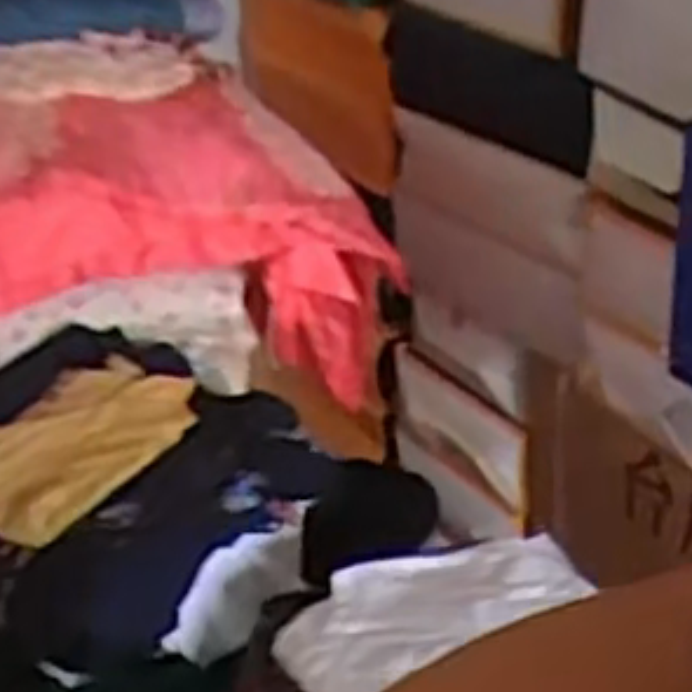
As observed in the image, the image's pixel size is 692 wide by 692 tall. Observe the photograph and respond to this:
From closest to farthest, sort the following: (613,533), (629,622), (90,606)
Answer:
(629,622)
(90,606)
(613,533)

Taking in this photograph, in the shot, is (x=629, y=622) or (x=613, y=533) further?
(x=613, y=533)

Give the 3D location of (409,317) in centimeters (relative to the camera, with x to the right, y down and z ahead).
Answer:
(8.0, -3.4, 184.4)

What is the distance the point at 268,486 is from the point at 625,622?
100.9 cm

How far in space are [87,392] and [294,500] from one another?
23.0 cm

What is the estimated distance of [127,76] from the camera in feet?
5.118

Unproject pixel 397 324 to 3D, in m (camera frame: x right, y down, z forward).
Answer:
(0.066, -0.026, 1.860)

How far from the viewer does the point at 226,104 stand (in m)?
1.545

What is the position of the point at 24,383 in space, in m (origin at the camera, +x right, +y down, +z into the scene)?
(-0.314, 0.038, 1.465)

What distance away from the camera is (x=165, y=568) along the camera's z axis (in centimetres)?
130.9

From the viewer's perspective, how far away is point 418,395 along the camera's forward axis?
1831 millimetres

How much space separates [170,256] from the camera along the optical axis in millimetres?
1553

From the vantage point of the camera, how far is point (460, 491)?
1.742m

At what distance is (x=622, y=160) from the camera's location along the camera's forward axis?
1393mm

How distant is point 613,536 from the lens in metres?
1.668

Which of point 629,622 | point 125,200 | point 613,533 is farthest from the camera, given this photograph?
point 613,533

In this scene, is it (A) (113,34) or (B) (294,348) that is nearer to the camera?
(A) (113,34)

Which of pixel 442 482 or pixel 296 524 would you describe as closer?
pixel 296 524

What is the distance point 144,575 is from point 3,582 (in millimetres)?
129

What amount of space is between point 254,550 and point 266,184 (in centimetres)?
41.5

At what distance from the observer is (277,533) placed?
139.6 centimetres

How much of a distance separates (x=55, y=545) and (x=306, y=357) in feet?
1.661

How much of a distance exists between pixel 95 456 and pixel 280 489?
0.571 ft
